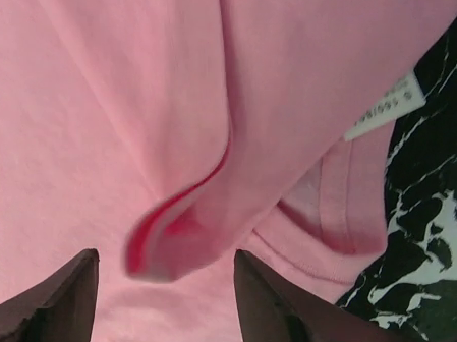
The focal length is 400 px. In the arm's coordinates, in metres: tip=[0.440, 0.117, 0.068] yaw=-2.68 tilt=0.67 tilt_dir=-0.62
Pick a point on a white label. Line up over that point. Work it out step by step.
White label: pixel (404, 98)
Where the gripper would land: (199, 221)
Offset right in the image ≈ 0.079 m
Offset up in the image ≈ 0.057 m
Image right, in the arm's axes = (cos(yaw), sin(yaw)) = (cos(-2.68), sin(-2.68)) = (-0.895, -0.445)
Image up, in the arm's axes = (-sin(yaw), cos(yaw)) = (0.445, -0.895)
Move = offset right * image right + offset up * image up = 0.079 * (-0.895, -0.445) + 0.057 * (0.445, -0.895) = (-0.045, -0.086) m
New position = tip + move = (0.440, 0.117) + (-0.045, -0.086) = (0.395, 0.031) m
Distance to move = sqrt((-0.045)^2 + (-0.086)^2) = 0.097 m
Lined up to begin with (within 0.02 m)? 0.097 >= 0.02, so no
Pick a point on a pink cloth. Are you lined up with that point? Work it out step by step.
Pink cloth: pixel (31, 100)
Where the gripper would land: (199, 221)
Offset right in the image ≈ -0.094 m
Offset up in the image ≈ 0.056 m
Image right, in the arm's axes = (cos(yaw), sin(yaw)) = (cos(-2.68), sin(-2.68)) = (-0.895, -0.445)
Image up, in the arm's axes = (-sin(yaw), cos(yaw)) = (0.445, -0.895)
Move = offset right * image right + offset up * image up = -0.094 * (-0.895, -0.445) + 0.056 * (0.445, -0.895) = (0.109, -0.008) m
New position = tip + move = (0.440, 0.117) + (0.109, -0.008) = (0.549, 0.109) m
Distance to move = sqrt(0.109^2 + (-0.008)^2) = 0.109 m
Lined up (within 0.02 m)? 0.109 >= 0.02, so no
